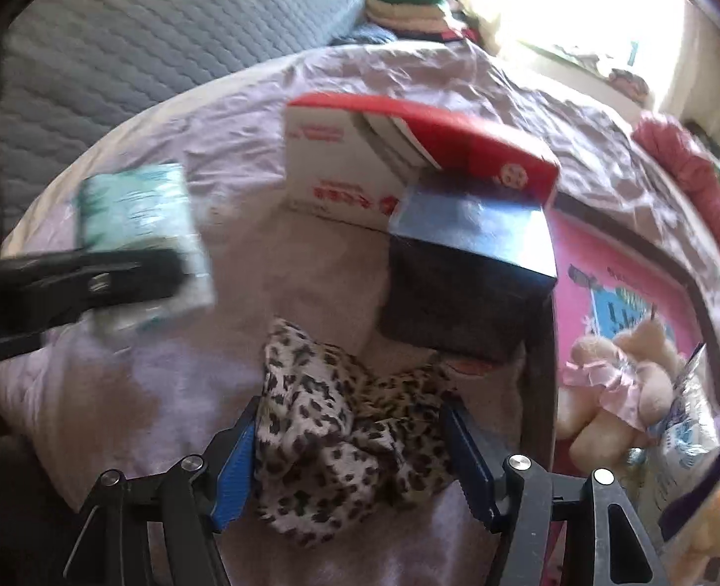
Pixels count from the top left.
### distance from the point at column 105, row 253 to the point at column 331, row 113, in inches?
5.7

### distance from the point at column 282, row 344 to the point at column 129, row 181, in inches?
3.7

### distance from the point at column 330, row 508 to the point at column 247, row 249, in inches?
6.2

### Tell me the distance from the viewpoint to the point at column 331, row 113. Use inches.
6.4

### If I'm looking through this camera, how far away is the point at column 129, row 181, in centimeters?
9.3

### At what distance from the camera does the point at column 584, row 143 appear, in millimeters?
420

